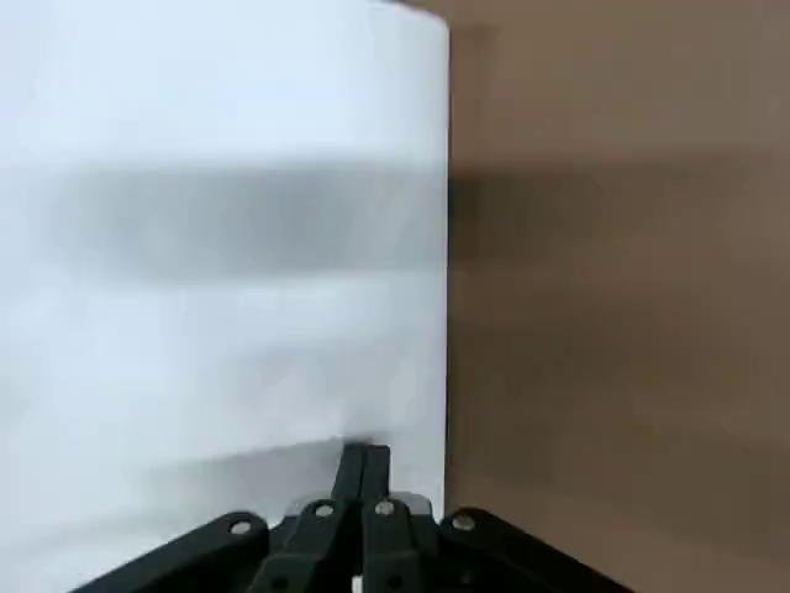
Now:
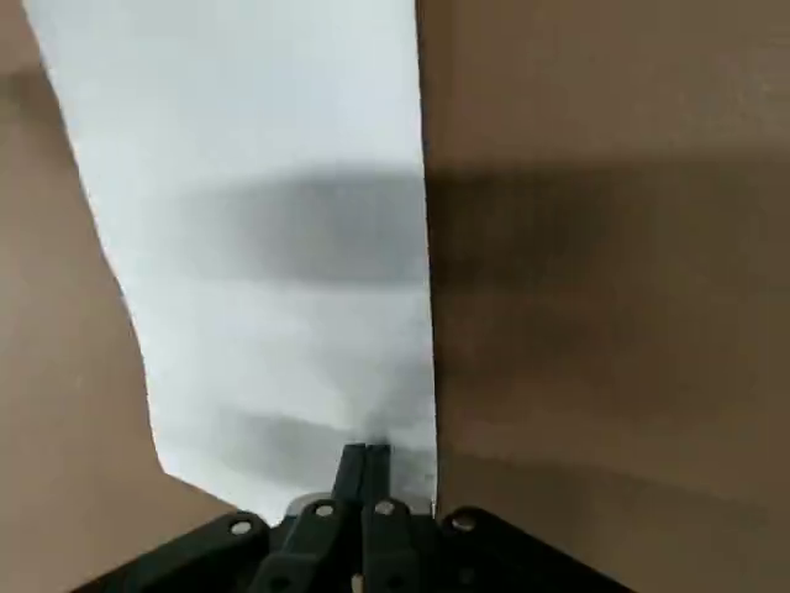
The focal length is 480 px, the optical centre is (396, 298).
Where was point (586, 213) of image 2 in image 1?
[555, 273]
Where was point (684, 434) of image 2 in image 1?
[632, 440]
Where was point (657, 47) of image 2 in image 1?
[601, 157]
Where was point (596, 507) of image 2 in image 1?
[569, 495]
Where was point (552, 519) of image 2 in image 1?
[536, 505]
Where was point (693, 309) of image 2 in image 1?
[634, 348]
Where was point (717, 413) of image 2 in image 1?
[655, 425]
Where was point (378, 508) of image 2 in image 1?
on the gripper
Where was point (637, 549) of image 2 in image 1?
[601, 528]
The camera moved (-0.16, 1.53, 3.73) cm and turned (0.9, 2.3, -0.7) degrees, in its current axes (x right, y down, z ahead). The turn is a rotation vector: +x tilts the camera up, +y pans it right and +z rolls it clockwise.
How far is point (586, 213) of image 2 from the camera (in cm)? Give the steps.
In image 1: (555, 273)
Lens distortion: small
With the camera's turn undone = (555, 273) rotated by (-0.9, -2.3, 0.7) degrees = (534, 283)
Disparity in y = 283 - 213 = 70 px
Pixels from centre = 283 - 298 = -15 px
Depth = (focal length · move down - pixels from centre · move ahead) / disparity = (480 · 1.53 - (-15) · 3.73) / 70 = (734.4 - (-55.95)) / 70 = 790.35 / 70 = 11.3 cm
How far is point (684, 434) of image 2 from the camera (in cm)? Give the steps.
In image 1: (632, 440)
Lens distortion: small
With the camera's turn undone = (632, 440) rotated by (-0.9, -2.3, 0.7) degrees = (608, 448)
Disparity in x = 608 - 684 = -76 px
Pixels from centre = 608 - 396 = 212 px
Depth = (focal length · move right - pixels from centre · move ahead) / disparity = (480 · (-0.16) - 212 · 3.73) / (-76) = (-76.8 - 790.76) / (-76) = -867.56 / (-76) = 11.4 cm
